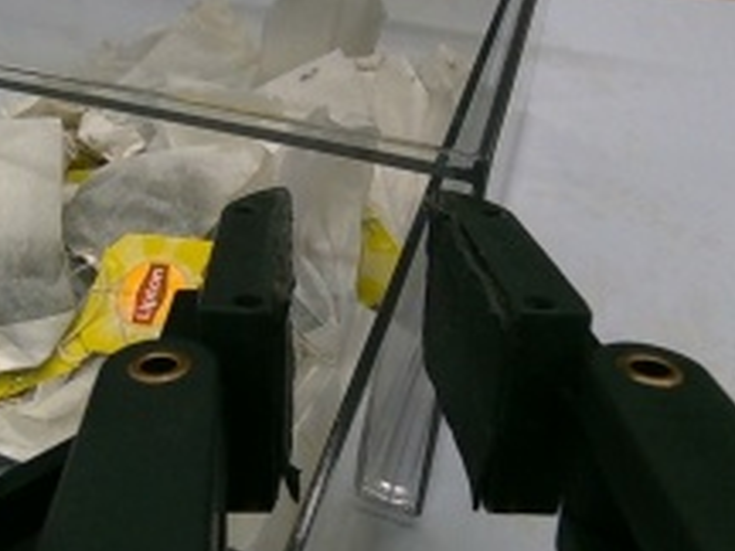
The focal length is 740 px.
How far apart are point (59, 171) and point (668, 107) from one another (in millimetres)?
252

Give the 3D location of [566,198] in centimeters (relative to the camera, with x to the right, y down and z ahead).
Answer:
(7.0, -2.8, 27.1)

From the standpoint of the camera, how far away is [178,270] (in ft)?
0.497

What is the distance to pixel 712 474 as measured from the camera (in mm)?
60

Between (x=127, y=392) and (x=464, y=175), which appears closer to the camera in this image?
(x=127, y=392)

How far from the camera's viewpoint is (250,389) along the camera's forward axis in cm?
7.6

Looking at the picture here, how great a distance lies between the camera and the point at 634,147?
29.3cm

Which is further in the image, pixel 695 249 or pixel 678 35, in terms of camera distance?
pixel 678 35

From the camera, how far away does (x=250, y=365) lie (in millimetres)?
75

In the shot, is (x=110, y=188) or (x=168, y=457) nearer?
(x=168, y=457)

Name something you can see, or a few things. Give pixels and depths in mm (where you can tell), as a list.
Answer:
- yellow Lipton sachet (144,284): 151 mm
- clear plastic box (141,100)

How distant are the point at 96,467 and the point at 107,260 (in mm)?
107

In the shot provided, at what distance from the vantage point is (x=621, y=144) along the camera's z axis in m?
0.296

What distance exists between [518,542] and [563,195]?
5.20 inches

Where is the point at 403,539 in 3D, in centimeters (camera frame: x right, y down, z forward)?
(0.8, 6.4, 18.5)

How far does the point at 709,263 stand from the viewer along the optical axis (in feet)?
0.827

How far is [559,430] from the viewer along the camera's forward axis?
79 mm
